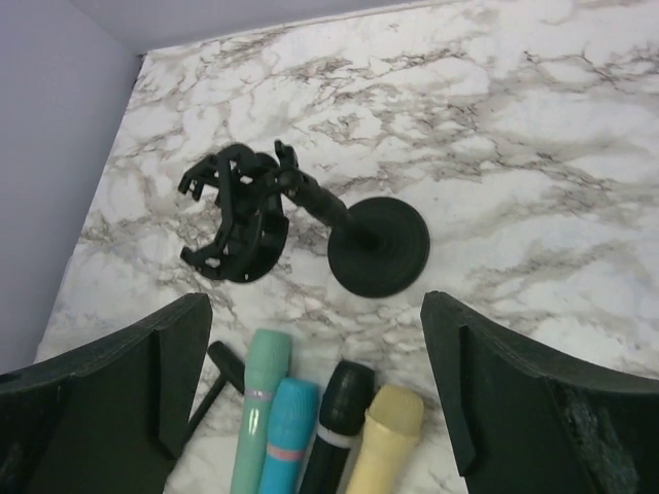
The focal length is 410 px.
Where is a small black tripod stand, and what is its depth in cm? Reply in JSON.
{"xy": [378, 247], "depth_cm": 41.8}
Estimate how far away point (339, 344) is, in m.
0.422
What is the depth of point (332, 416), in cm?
36.3
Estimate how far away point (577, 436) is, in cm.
5.7
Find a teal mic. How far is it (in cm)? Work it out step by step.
Position in the image: (291, 422)
Opposite edges: (268, 434), (308, 441)
Apparent size = sqrt((308 - 268)^2 + (441 - 434)^2) = 41 px
Physical size: about 3.9 cm
Depth = focal length * physical size / apparent size = 410 * 3.9 / 41 = 39.0 cm
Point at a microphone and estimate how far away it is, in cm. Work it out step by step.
Position in the image: (351, 388)
Opposite edges: (319, 425), (356, 438)
Apparent size = sqrt((356 - 319)^2 + (438 - 425)^2) = 39 px
Physical size: about 3.5 cm
Depth = focal length * physical size / apparent size = 410 * 3.5 / 39 = 36.8 cm
